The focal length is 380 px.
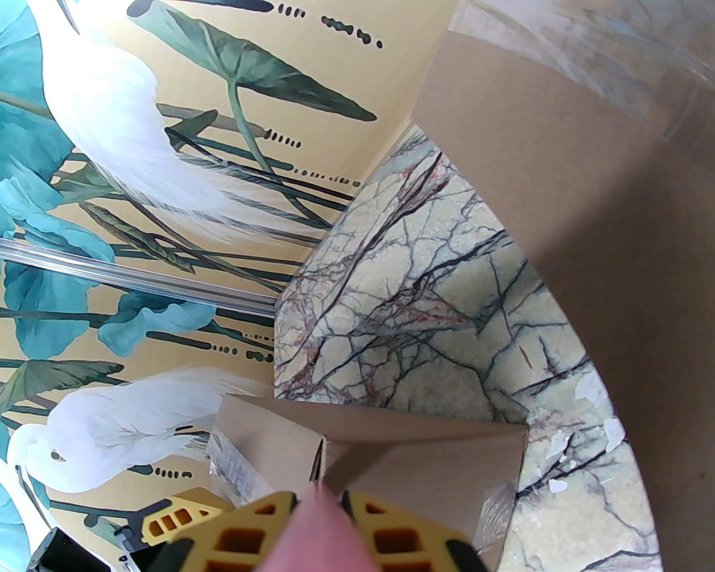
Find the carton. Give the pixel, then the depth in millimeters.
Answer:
[390,453], 157 millimeters

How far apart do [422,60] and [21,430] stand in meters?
0.911

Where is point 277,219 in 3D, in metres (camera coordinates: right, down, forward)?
(-0.076, -0.121, 0.644)

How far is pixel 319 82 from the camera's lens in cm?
42.2

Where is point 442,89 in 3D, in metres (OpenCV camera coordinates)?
(0.045, -0.075, 0.120)

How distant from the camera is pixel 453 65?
11.3 centimetres

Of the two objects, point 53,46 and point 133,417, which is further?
point 133,417

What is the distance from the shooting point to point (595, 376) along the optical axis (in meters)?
0.183

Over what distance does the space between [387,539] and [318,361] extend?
50.6 cm

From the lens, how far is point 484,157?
10.0 cm

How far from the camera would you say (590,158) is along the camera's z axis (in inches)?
2.45

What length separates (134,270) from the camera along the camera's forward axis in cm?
75.0

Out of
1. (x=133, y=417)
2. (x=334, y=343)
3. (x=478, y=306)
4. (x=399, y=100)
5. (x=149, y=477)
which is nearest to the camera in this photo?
(x=478, y=306)

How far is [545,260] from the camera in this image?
0.077 m

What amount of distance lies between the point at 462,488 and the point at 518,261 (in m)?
0.176

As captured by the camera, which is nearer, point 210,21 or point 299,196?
point 210,21

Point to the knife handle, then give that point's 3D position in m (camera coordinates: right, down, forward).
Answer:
[317, 530], at (-0.001, 0.050, 0.065)

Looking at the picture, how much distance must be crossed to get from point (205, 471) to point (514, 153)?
73.8cm

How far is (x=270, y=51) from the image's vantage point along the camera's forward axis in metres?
0.379
